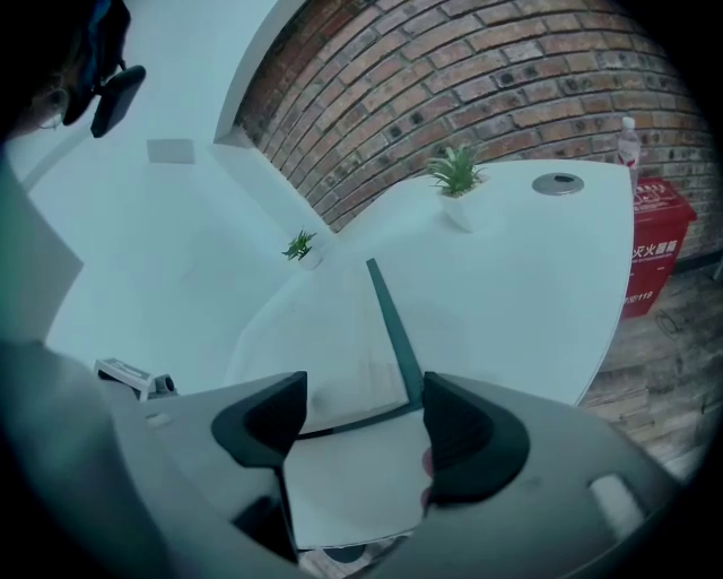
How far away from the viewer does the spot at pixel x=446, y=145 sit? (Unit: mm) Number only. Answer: 391
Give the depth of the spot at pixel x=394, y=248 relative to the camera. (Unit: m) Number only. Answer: 0.244
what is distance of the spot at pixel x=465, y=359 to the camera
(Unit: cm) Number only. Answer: 9.5
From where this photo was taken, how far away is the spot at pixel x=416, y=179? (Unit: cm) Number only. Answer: 44.0
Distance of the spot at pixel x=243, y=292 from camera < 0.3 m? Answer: No.
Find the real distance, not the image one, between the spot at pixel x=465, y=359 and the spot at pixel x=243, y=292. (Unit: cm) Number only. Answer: 81.1
